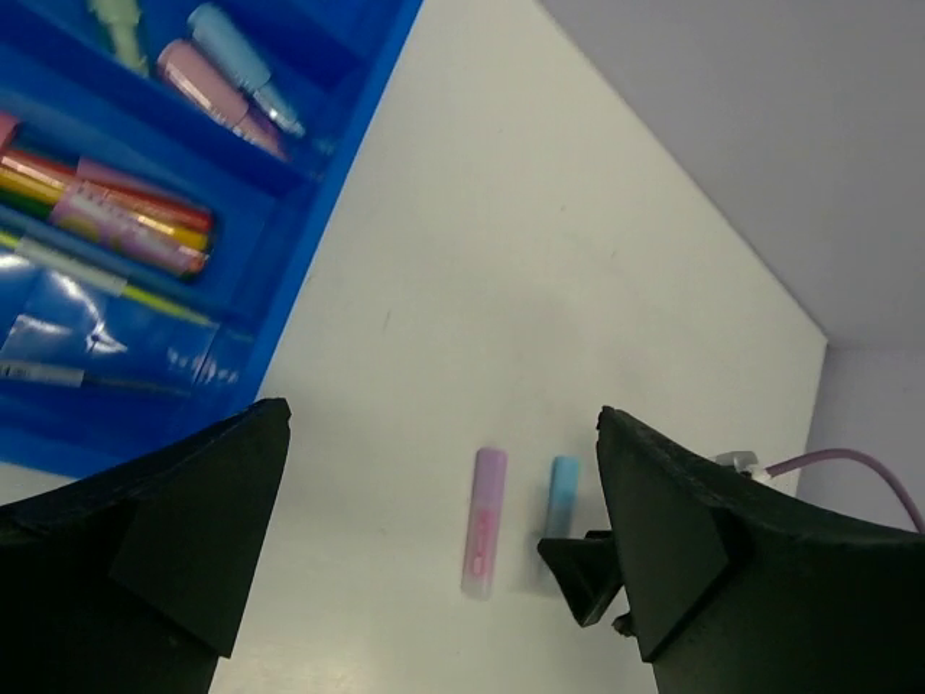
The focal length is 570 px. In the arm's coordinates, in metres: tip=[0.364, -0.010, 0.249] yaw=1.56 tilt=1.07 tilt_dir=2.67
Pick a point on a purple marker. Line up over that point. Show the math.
Purple marker: at (489, 461)
Where the gripper would land: (251, 391)
Error right in the picture ≈ 0.211 m
Error up in the picture ≈ -0.064 m
Picture right, in the arm's axes = (cos(yaw), sin(yaw)) = (cos(1.56), sin(1.56)) = (0.011, 1.000)
Picture up, in the arm's axes = (-sin(yaw), cos(yaw)) = (-1.000, 0.011)
Move = error right × picture right + error up × picture up = 0.211 × (0.011, 1.000) + (-0.064) × (-1.000, 0.011) = (0.066, 0.210) m
New position = tip + move = (0.364, -0.010) + (0.066, 0.210) = (0.430, 0.200) m
Length of the move = √(0.066² + 0.210²) = 0.220 m
Lined up before the move (within 0.02 m)? 0.220 ≥ 0.02, so no
